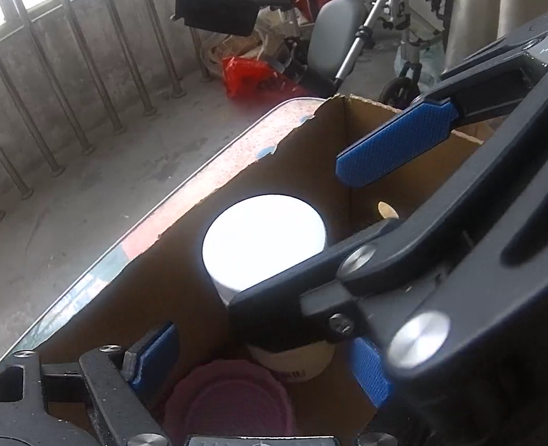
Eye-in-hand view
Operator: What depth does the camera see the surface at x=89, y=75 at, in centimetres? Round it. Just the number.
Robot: 117
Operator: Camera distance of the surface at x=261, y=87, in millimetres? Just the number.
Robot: 1318
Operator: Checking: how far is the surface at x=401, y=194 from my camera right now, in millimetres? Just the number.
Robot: 231
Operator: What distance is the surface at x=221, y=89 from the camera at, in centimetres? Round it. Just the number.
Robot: 146
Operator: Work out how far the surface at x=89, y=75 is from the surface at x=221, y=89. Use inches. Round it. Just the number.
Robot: 20
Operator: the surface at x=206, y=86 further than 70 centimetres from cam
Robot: yep
